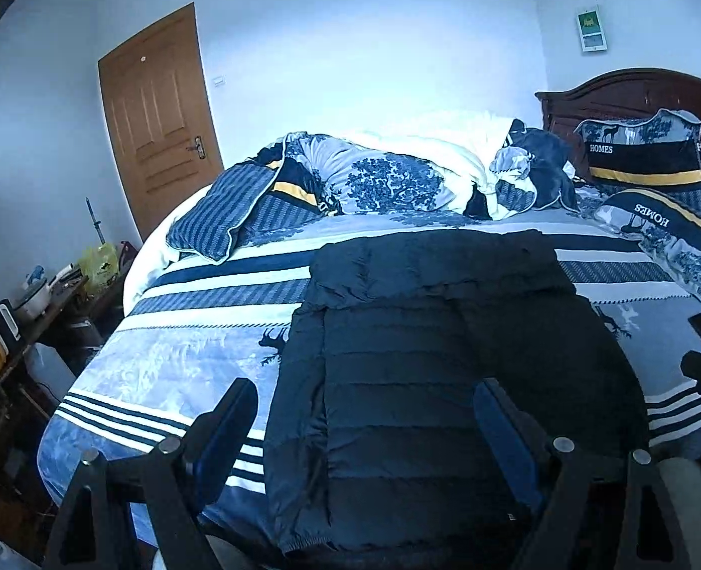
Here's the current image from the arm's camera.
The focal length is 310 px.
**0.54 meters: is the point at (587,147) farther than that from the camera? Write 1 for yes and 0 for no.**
1

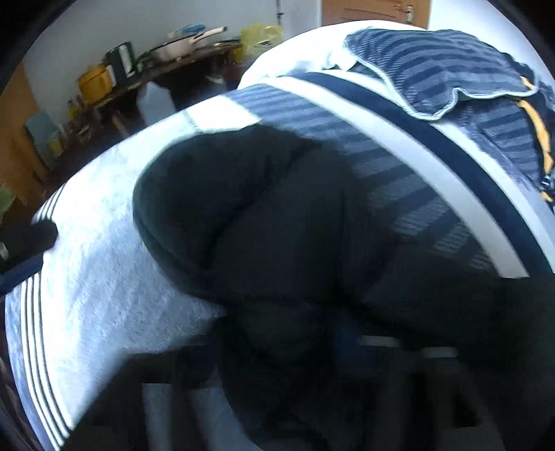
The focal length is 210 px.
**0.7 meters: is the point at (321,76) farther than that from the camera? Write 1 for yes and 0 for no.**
0

